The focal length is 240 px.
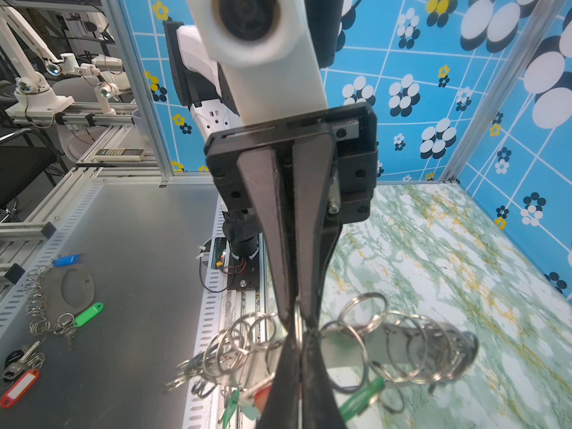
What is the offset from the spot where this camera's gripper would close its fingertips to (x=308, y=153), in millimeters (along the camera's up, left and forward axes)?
(78, -9, 29)

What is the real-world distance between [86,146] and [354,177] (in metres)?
1.270

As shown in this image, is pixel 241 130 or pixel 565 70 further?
pixel 565 70

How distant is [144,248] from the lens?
1.955 ft

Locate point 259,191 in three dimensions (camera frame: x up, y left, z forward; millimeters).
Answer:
(11, 13, 122)

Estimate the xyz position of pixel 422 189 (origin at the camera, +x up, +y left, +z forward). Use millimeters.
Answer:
(84, -480, 820)

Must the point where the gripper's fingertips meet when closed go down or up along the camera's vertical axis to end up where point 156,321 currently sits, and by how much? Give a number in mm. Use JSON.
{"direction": "down", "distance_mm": 145}

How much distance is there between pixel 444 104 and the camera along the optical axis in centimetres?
73.3

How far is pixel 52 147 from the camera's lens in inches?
54.95

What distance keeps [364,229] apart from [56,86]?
146.0 centimetres

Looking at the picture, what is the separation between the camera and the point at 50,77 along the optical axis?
3.875ft

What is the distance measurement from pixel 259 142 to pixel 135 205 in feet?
2.253

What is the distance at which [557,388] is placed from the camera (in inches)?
16.70

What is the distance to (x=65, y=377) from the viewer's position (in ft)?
1.371

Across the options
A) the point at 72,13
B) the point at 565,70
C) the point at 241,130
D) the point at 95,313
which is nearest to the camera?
the point at 241,130

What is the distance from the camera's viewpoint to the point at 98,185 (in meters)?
0.744

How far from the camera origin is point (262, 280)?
55.1 centimetres

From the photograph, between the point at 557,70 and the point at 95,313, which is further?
the point at 557,70

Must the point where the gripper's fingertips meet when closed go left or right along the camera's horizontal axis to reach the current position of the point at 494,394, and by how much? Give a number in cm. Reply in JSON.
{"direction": "right", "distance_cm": 36.6}

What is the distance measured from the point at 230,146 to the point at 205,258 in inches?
19.33

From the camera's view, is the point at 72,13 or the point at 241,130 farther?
the point at 72,13

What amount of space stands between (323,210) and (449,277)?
0.622m

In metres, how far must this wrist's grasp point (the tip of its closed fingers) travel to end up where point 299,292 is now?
0.019

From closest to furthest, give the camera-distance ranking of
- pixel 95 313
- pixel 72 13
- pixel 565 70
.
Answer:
pixel 95 313, pixel 565 70, pixel 72 13

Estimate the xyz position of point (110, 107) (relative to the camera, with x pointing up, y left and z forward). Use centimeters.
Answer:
(42.6, 73.7, 104.1)

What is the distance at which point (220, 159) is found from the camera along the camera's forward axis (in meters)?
0.139

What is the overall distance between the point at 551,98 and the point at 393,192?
44.7 cm
